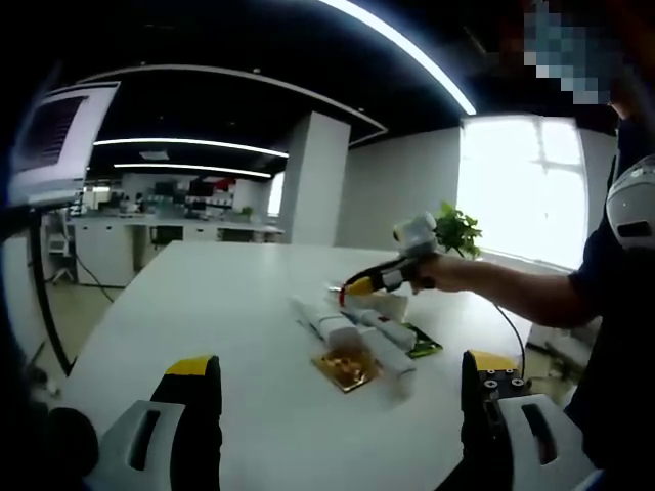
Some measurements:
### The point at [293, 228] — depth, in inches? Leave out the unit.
125.0

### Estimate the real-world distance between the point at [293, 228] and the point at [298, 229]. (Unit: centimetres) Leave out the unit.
8.8

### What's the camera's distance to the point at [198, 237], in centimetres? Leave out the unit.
191.2

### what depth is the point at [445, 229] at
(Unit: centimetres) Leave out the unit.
109.0

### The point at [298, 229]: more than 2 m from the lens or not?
Yes

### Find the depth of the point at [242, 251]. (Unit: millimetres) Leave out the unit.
796

